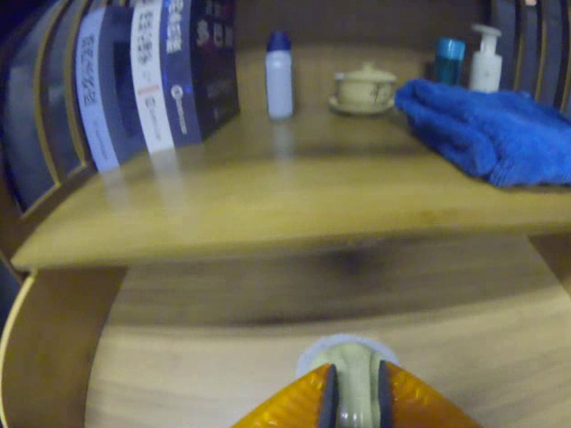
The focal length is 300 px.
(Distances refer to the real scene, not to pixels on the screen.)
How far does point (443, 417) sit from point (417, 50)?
50.7 cm

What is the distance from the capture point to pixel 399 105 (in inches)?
10.88

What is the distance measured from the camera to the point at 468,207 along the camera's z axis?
15.3 cm

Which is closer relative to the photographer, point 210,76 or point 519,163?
point 519,163

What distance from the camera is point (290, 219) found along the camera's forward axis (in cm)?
15.8

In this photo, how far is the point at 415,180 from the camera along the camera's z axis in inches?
7.43

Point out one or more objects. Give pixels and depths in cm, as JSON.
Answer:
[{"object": "worktop", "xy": [285, 191], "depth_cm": 18.7}, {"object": "open drawer", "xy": [501, 354], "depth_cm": 15.6}]

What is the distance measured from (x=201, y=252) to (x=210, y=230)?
0.01 m

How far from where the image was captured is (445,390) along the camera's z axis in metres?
0.14

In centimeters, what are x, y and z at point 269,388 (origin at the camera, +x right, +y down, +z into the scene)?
(-1.9, 13.5, 17.1)

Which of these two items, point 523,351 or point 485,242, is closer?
point 523,351

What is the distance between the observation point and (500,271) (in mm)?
236

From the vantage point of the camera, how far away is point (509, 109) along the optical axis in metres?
0.21

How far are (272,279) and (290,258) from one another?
0.03 metres

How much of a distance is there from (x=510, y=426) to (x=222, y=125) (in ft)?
1.49

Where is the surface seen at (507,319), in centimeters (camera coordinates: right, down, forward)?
(18.7, 10.0, 18.5)

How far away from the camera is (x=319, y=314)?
227mm

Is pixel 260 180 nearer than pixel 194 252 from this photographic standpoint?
No
